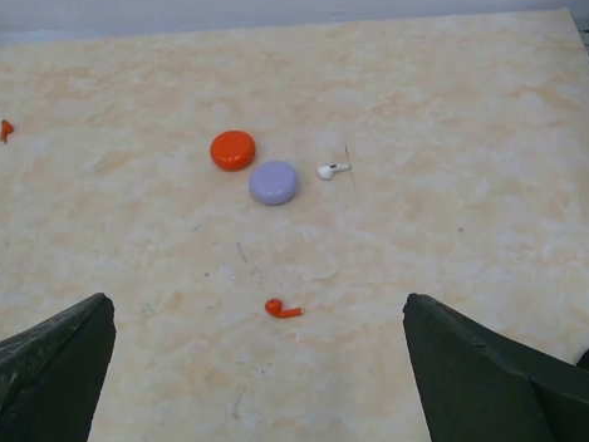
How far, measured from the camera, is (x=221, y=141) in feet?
1.738

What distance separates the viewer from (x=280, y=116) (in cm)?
57.2

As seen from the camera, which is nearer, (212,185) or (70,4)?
(212,185)

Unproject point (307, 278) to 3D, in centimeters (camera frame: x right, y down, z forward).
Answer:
(1.1, 5.1, 44.2)

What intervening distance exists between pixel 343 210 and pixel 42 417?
401 millimetres

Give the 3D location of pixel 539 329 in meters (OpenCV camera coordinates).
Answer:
(0.194, 0.086, 0.393)

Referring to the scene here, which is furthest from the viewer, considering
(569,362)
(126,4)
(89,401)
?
(126,4)

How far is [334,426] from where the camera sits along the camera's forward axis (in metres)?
0.363

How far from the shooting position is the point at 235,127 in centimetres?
56.9

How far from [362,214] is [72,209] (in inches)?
12.08

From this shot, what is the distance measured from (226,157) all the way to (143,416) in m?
0.265

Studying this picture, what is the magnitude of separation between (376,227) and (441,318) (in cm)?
34.7

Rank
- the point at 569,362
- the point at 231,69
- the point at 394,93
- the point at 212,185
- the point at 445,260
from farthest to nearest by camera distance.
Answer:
the point at 231,69
the point at 394,93
the point at 212,185
the point at 445,260
the point at 569,362

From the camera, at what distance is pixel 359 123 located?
552mm

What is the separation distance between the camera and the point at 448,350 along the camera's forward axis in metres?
0.115

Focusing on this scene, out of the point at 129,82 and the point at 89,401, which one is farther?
the point at 129,82

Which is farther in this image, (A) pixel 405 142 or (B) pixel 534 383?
(A) pixel 405 142

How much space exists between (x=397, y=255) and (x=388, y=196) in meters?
0.069

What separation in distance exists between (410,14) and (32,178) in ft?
1.714

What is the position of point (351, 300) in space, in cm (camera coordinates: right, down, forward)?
(4.8, 6.9, 42.4)

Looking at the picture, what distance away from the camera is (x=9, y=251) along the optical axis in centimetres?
49.4

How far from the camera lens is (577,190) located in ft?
1.544

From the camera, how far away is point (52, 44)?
0.720 m
